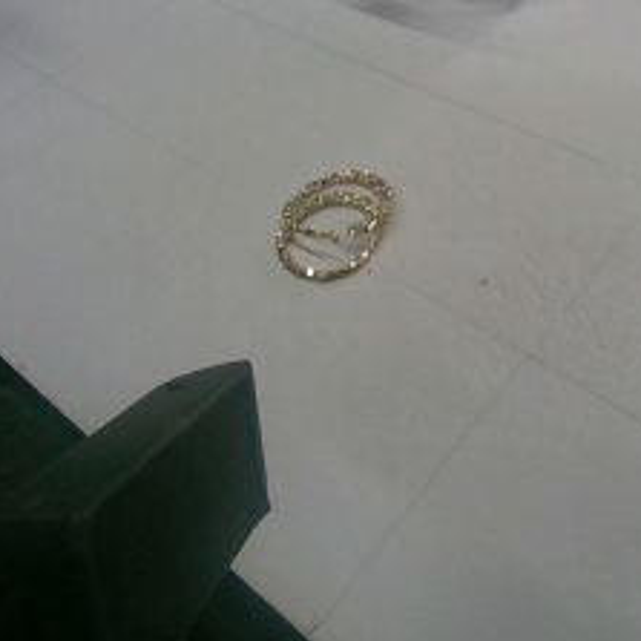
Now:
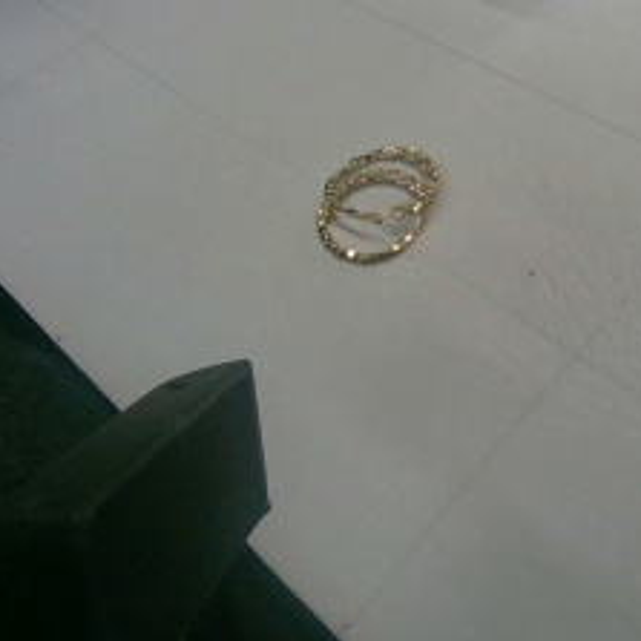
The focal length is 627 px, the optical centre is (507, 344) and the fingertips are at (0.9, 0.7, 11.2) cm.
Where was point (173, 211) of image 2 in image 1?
[134, 240]
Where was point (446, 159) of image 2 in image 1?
[399, 180]
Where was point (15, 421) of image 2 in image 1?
out of view
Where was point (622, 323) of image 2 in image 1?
[570, 323]
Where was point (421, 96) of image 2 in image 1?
[373, 122]
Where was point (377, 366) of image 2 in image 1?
[339, 377]
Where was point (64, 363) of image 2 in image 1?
[27, 392]
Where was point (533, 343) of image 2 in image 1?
[487, 347]
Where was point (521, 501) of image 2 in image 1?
[482, 496]
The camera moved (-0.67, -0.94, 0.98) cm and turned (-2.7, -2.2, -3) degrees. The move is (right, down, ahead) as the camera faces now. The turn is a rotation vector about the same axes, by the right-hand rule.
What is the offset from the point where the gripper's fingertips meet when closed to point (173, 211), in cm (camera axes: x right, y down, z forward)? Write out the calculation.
In image 1: (134, 240)
Lens distortion: small
Without the rotation = (134, 240) rotated by (2.7, 2.2, 3) degrees = (169, 193)
Parallax in y = 193 - 211 = -18 px
Pixels from centre = 193 - 344 = -151 px
Depth = (focal length * move down - pixels from centre * move ahead) / parallax = (627 * (-0.94) - (-151) * 0.98) / (-18) = (-589.38 - (-147.98)) / (-18) = -441.4 / (-18) = 24.5 cm
Right of the camera = (x - centre x) * depth / focal length = (173 - 507) * 24.5 / 627 = -13.1 cm
Down from the camera = (y - centre y) * depth / focal length = (211 - 344) * 24.5 / 627 = -5.2 cm
From the fingertips = (right, down, depth) - fingertips = (-13.1, -5.2, 24.5) - (0.9, 0.7, 11.2) = (-14.0, -5.9, 13.3) cm
Between the fingers? no
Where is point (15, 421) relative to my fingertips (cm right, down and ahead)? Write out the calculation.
In image 1: out of view, so can't triangulate
Estimated depth ≈ 20.6 cm
Right of the camera ≈ -16.3 cm
Down from the camera ≈ 2.6 cm
From the fingertips = (right, down, depth) - fingertips = (-16.3, 2.6, 20.6) - (0.9, 0.7, 11.2) = (-17.2, 1.9, 9.4) cm
Between the fingers? no
